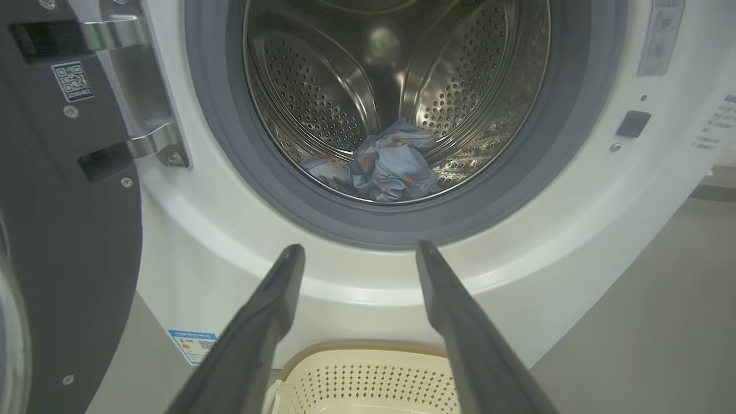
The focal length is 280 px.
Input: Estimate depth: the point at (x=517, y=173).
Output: Roughly 272 millimeters
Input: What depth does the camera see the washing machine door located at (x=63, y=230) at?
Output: Roughly 160 millimeters
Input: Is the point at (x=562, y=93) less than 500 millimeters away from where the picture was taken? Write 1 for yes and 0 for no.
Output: 1
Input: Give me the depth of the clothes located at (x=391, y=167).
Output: Roughly 327 millimeters
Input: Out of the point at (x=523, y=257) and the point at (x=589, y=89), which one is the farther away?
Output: The point at (x=523, y=257)
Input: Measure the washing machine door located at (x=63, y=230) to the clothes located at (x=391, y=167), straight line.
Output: Roughly 274 millimeters
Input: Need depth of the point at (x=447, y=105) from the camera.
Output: Roughly 525 millimeters
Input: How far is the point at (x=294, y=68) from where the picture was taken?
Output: Roughly 467 millimeters
